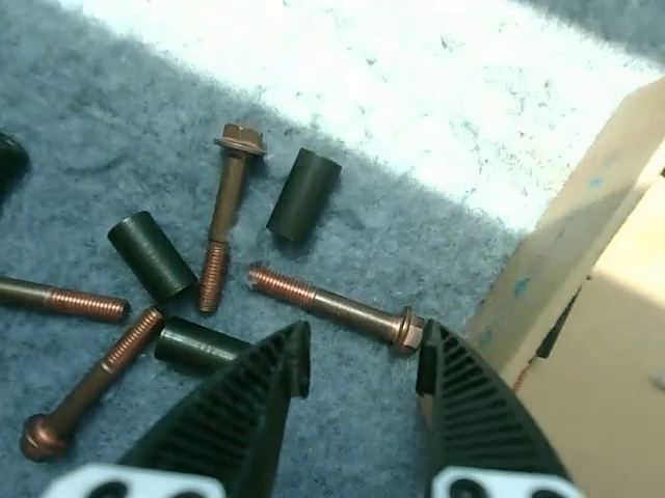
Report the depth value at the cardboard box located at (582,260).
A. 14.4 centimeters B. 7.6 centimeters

A

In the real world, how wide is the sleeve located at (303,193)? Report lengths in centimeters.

1.7 centimeters.

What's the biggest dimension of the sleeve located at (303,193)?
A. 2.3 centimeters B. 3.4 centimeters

B

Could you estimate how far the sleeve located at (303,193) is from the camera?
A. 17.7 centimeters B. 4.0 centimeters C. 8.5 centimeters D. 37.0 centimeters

A

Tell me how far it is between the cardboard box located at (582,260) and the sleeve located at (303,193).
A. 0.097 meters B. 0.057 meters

A

